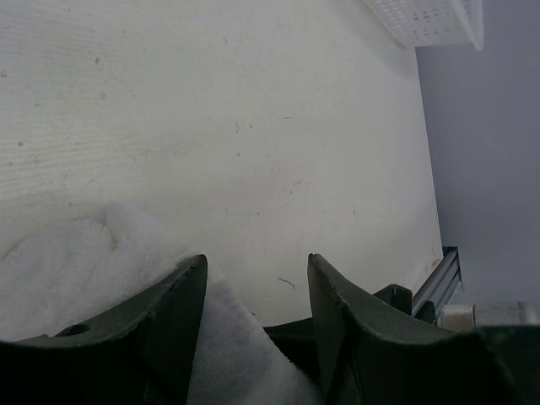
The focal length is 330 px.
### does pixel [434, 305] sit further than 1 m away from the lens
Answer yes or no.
No

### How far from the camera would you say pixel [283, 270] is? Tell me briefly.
About 0.277 m.

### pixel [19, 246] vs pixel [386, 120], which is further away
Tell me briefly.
pixel [386, 120]

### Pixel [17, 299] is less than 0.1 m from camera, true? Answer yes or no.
No

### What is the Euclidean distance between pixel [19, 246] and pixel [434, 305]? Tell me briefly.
Approximately 0.550 m.

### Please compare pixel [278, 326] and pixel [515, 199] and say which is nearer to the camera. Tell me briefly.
Closer: pixel [278, 326]

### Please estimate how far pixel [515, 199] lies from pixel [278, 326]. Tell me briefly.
About 0.581 m apart.

